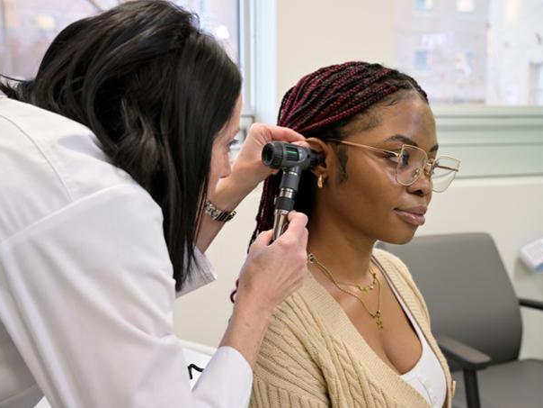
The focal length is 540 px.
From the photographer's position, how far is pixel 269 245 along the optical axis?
88 centimetres

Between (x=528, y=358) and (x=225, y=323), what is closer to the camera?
(x=225, y=323)

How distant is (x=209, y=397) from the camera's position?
73cm

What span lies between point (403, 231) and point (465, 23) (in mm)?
1686

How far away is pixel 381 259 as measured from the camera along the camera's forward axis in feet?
4.26

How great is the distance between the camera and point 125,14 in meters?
0.77

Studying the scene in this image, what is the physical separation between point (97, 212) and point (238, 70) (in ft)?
1.11

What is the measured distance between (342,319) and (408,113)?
0.42 meters

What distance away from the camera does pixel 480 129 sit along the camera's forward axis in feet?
7.79

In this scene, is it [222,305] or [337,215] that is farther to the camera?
[222,305]

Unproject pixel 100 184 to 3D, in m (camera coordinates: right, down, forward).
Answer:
(-0.20, -0.02, 0.63)

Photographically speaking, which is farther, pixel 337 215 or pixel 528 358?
pixel 528 358

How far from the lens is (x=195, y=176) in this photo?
0.77 metres

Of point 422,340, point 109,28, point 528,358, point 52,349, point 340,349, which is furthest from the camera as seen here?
point 528,358

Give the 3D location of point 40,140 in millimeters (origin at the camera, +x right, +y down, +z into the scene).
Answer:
(-274, -76, 642)

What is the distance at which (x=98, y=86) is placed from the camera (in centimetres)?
72

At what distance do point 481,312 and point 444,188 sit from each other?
3.33 feet

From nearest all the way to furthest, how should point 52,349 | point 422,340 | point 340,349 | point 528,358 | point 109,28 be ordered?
point 52,349 < point 109,28 < point 340,349 < point 422,340 < point 528,358

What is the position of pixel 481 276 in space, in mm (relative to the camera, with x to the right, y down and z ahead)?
(790, 271, 2037)

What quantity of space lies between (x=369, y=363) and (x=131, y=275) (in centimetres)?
55

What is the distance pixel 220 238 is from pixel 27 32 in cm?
87

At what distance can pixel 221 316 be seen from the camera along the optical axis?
1821 mm

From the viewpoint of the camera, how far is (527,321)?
2389 millimetres
